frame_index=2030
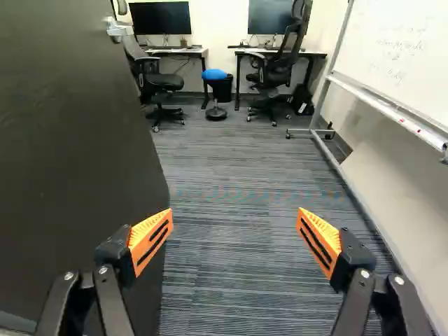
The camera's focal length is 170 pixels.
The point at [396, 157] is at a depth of 101 centimeters.
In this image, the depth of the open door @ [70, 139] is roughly 35 centimeters.
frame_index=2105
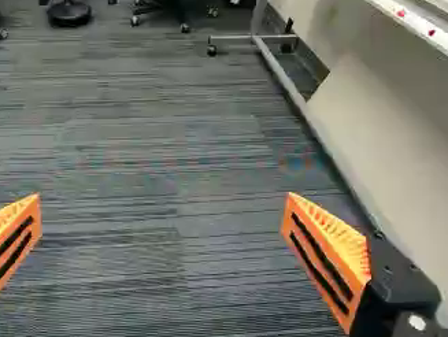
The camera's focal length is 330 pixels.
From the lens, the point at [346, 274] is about 14 centimeters away.
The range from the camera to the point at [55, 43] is 185 centimeters.
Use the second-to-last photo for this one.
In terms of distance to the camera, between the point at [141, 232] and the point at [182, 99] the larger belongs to the point at [182, 99].
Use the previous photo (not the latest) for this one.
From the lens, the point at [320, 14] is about 230 centimeters away.
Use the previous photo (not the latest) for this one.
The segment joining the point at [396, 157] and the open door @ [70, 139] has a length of 152 centimeters.
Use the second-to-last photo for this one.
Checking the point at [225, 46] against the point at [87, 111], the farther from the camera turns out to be the point at [225, 46].
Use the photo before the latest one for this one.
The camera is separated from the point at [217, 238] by 106 centimeters.
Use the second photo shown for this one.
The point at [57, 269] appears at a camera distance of 97 centimeters.
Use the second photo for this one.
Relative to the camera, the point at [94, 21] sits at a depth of 210 centimeters.
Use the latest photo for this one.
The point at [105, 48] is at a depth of 188 centimeters.
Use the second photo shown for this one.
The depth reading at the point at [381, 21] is 125 centimeters.
